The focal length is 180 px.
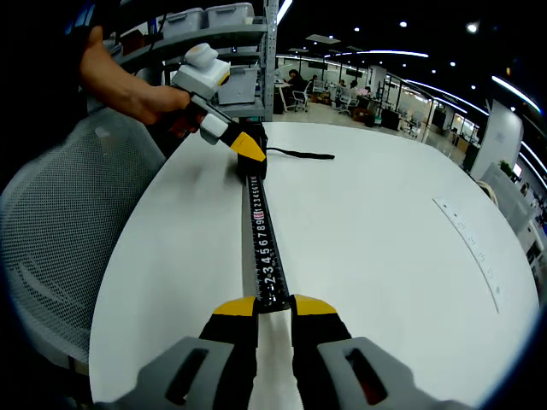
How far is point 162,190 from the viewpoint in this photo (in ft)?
0.879

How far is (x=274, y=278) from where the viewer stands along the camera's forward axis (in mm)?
127

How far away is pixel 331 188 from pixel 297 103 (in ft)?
15.197

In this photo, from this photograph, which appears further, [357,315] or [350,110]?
[350,110]

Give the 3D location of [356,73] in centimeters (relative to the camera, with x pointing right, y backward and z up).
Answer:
(285.4, -457.2, 492.6)

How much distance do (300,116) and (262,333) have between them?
4.365 m

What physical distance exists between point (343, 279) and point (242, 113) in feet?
3.389

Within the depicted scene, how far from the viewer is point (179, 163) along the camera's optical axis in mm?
340

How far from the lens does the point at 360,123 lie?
12.905 ft

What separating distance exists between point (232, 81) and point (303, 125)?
77.4 centimetres

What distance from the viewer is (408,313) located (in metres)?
0.127

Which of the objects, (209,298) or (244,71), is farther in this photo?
(244,71)

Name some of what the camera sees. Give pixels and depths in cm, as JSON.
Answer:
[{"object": "blade", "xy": [261, 240], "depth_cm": 15.5}, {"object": "case", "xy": [255, 165], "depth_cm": 26.0}]

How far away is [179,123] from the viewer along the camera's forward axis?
9.26 inches

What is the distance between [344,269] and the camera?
174 millimetres

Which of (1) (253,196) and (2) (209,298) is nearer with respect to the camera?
(2) (209,298)

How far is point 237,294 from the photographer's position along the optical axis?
152 millimetres

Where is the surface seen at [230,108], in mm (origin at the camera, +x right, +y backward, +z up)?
(-291, -975, 645)
